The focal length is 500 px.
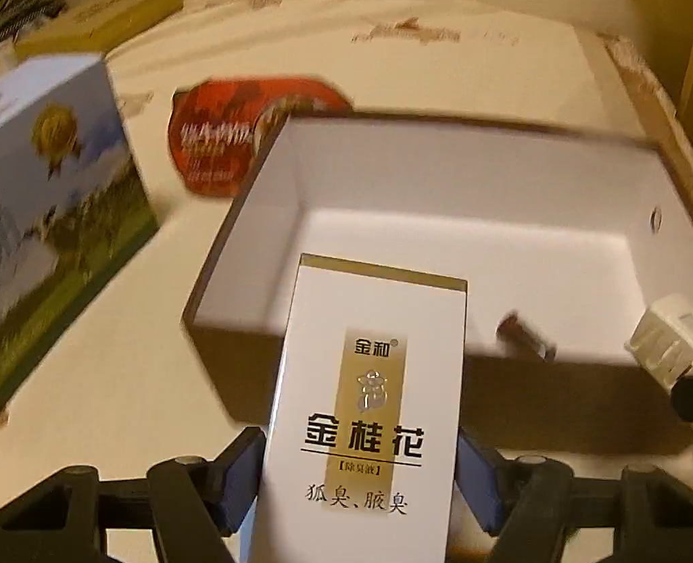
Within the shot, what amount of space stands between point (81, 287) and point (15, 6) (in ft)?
3.91

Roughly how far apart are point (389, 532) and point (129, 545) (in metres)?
0.24

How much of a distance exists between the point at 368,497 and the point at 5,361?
0.37 m

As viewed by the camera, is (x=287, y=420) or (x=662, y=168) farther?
(x=662, y=168)

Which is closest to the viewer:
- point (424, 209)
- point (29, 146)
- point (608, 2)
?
point (29, 146)

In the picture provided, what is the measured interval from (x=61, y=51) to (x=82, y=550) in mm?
1187

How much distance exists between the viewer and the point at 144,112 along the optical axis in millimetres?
705

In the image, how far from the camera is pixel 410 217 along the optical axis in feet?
1.60

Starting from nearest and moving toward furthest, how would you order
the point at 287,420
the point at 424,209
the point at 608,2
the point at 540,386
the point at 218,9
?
the point at 287,420 < the point at 540,386 < the point at 424,209 < the point at 608,2 < the point at 218,9

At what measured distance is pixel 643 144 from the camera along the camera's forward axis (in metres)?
0.38

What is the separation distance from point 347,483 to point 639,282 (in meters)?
0.39

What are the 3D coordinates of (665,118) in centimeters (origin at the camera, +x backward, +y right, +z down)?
(-61.5, 47.1, -25.2)

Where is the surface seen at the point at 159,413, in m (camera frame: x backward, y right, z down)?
(-0.354, -0.142, 0.098)

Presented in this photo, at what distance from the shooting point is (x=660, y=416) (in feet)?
0.85

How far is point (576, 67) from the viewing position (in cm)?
75.1

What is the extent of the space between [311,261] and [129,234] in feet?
1.20

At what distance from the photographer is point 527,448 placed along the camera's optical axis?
311 mm

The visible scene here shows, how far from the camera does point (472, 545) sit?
0.27m

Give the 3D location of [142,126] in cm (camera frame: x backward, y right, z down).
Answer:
(-66.8, -29.6, -22.8)

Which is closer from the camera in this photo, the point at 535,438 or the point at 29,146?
the point at 535,438

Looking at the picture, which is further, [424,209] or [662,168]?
[424,209]

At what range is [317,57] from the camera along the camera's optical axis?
79.1 centimetres

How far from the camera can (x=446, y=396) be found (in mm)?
146
